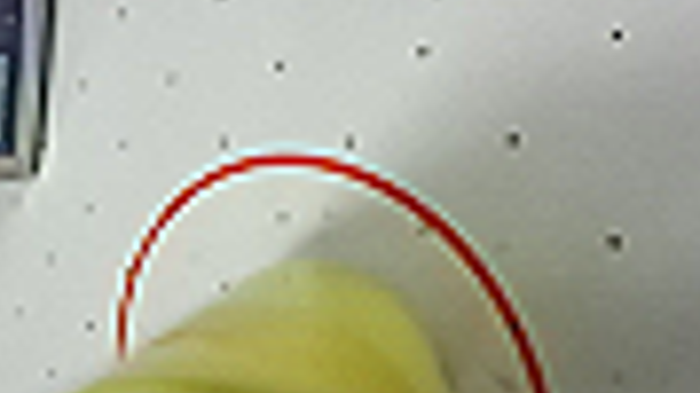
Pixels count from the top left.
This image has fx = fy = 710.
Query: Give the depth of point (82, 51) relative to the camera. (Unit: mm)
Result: The depth is 199 mm.
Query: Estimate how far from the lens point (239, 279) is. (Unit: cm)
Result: I'd say 17.3 cm.
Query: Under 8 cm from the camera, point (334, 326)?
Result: No
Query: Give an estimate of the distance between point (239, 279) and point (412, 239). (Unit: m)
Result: The distance is about 0.049 m.
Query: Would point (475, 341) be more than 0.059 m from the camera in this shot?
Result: Yes
